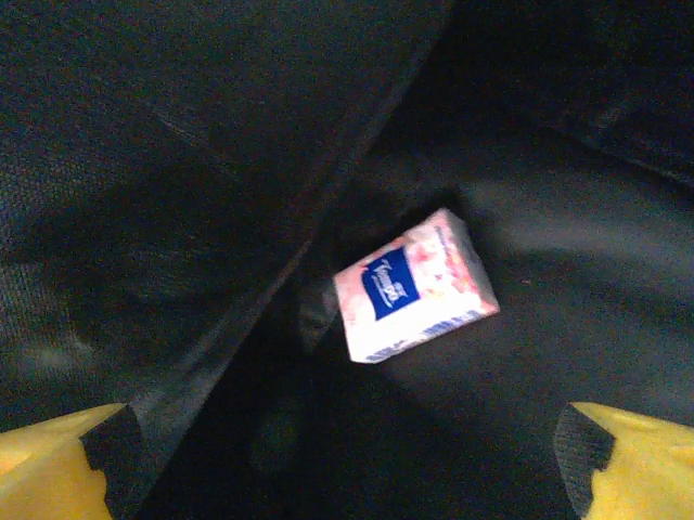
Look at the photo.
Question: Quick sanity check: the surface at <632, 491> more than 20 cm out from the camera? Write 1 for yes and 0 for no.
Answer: 0

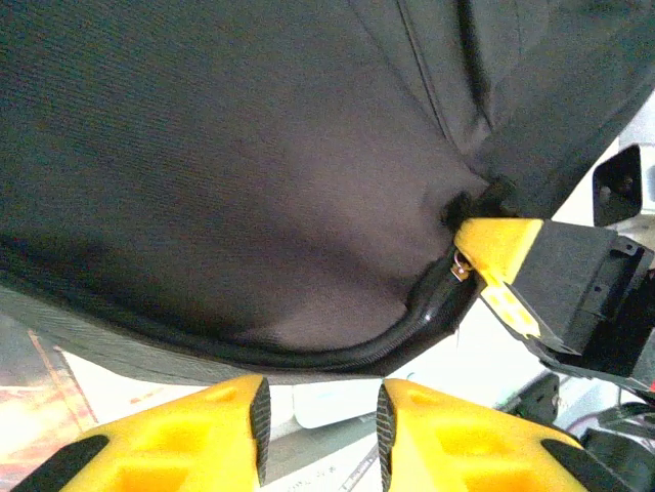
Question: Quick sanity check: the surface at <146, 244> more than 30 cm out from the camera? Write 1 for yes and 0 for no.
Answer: 0

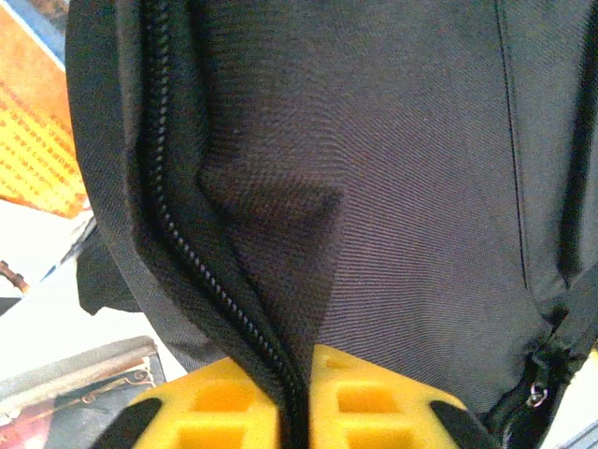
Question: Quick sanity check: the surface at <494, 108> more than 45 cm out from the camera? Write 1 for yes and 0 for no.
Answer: 0

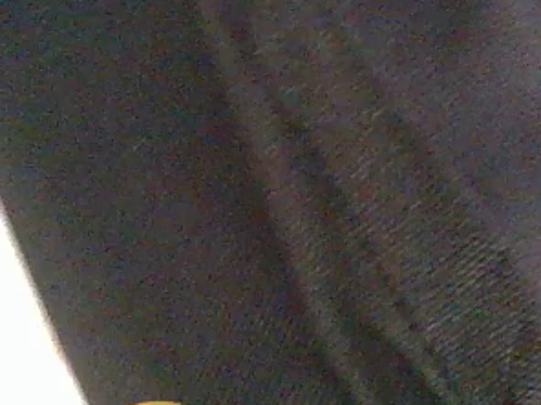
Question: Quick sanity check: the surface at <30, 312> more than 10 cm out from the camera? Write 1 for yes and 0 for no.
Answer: 1

